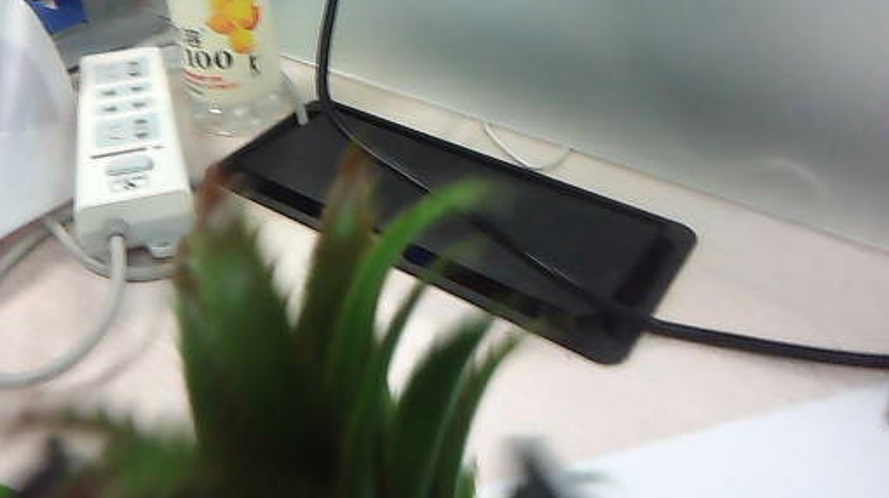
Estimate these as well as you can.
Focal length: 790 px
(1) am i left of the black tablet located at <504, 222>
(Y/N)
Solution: Y
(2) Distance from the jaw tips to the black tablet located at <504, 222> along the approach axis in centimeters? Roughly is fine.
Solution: Approximately 28 cm.
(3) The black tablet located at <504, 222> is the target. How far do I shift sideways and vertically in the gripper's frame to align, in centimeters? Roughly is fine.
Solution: Right by 8 cm, then down by 18 cm.
